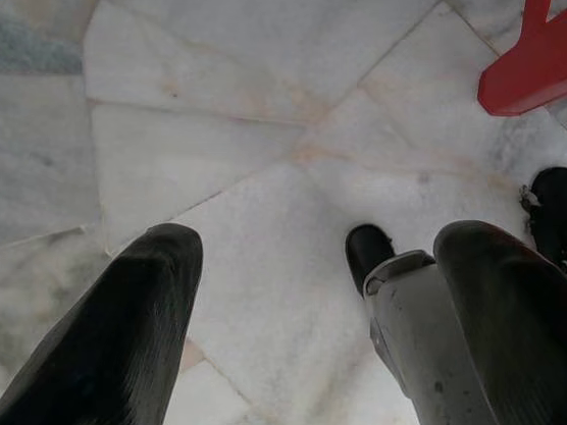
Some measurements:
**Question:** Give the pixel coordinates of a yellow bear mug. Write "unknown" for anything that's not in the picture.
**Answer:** unknown

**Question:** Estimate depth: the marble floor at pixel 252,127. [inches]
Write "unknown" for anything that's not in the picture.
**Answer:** 25.1 inches

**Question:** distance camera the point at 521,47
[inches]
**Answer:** 19.8 inches

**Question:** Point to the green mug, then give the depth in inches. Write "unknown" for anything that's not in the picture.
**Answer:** unknown

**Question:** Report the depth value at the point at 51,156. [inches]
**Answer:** 26.5 inches

